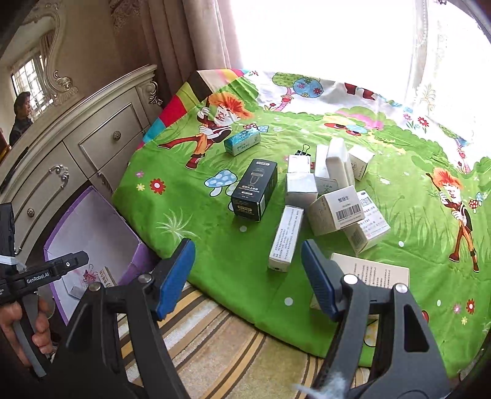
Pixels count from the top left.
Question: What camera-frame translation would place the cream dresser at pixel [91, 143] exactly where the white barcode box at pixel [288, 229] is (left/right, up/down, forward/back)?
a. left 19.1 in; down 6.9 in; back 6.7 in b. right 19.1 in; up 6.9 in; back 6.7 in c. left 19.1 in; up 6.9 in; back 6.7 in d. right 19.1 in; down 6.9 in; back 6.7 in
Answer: d

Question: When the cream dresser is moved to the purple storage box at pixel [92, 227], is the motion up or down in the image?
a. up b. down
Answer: b

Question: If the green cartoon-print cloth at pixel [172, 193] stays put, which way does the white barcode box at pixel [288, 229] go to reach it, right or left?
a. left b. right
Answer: a

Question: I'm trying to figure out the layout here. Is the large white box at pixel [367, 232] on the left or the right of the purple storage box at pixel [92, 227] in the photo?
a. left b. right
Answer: b

